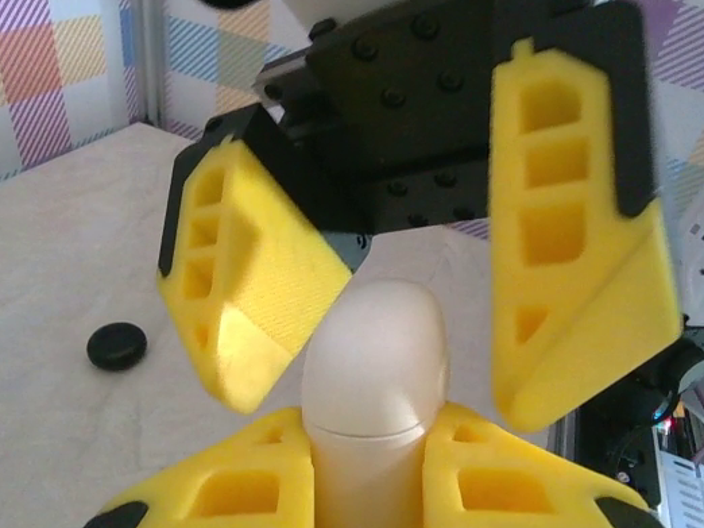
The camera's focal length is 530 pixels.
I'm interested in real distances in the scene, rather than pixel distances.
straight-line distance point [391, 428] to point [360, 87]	4 inches
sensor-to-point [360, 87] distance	5 inches
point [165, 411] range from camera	18 inches
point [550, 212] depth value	3 inches
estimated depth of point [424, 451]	3 inches
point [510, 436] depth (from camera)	3 inches
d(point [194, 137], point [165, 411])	24 inches
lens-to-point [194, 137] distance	37 inches
